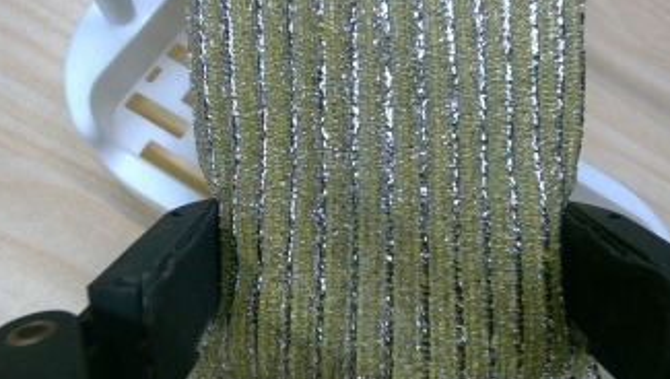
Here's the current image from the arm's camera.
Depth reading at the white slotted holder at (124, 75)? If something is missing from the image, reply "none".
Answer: It's 12 cm away.
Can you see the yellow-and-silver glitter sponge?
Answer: Yep
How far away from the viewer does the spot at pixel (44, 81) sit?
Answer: The spot at pixel (44, 81) sits about 13 cm away.
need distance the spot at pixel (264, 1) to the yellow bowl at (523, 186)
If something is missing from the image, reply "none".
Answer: none
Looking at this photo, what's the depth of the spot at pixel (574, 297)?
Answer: 8 cm or so.
